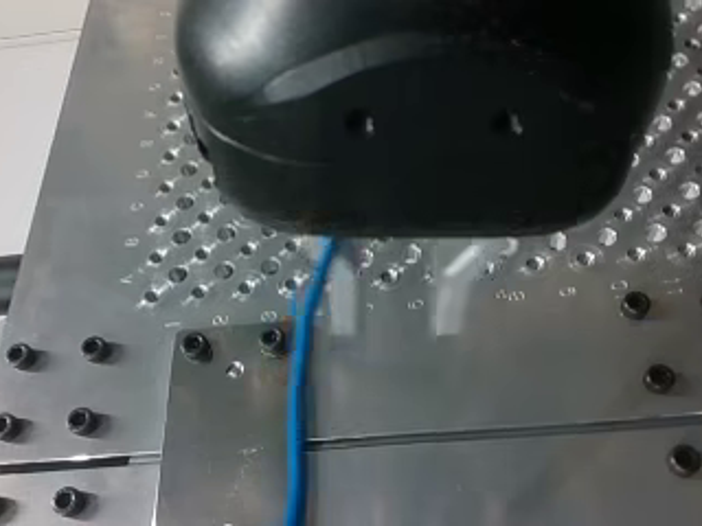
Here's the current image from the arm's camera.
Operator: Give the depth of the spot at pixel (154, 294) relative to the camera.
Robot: 0.281 m
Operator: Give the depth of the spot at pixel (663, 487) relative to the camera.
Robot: 0.222 m
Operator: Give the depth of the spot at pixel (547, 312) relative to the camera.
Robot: 0.261 m
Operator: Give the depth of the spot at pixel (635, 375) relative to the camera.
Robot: 0.244 m
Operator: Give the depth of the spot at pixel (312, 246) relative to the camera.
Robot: 0.288 m
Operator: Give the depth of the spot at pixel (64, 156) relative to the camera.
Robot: 0.332 m
